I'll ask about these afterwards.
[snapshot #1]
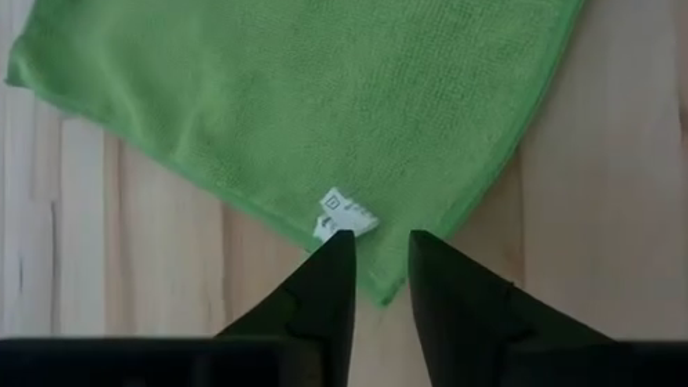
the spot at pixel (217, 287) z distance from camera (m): 0.224
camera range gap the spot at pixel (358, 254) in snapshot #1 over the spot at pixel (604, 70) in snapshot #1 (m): 0.035
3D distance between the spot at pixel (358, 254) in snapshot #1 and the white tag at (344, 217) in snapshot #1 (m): 0.016
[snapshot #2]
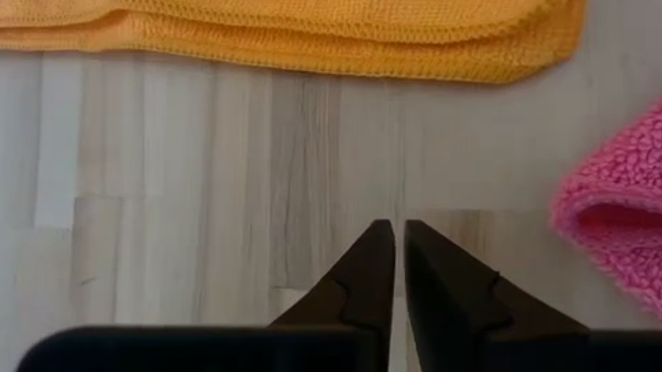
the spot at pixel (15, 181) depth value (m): 0.201
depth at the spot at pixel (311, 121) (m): 0.145
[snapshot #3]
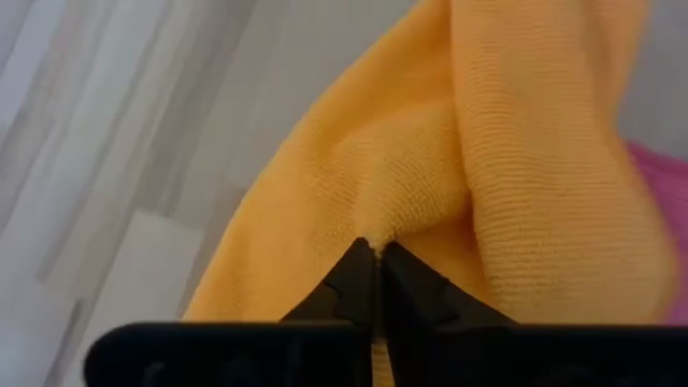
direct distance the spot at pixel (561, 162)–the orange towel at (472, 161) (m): 0.028
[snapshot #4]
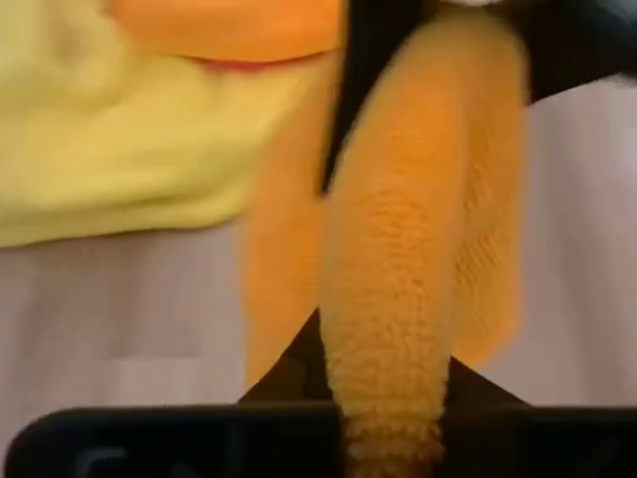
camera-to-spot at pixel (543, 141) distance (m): 0.284
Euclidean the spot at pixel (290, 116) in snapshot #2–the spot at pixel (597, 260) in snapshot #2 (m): 0.099
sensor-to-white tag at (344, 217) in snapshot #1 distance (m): 0.181
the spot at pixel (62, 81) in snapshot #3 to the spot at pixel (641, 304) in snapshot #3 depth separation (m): 0.091
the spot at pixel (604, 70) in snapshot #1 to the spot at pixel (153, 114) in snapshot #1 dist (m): 0.210
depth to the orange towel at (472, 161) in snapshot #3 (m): 0.115
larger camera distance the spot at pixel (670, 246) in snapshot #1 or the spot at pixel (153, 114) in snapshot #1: spot at pixel (153, 114) in snapshot #1
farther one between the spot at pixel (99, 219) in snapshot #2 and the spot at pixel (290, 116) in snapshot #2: spot at pixel (99, 219) in snapshot #2
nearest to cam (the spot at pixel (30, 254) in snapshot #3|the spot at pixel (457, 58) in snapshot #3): spot at pixel (457, 58) in snapshot #3
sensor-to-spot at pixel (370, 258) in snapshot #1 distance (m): 0.180
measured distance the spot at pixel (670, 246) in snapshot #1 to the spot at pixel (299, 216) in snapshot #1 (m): 0.136
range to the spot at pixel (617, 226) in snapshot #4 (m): 0.261
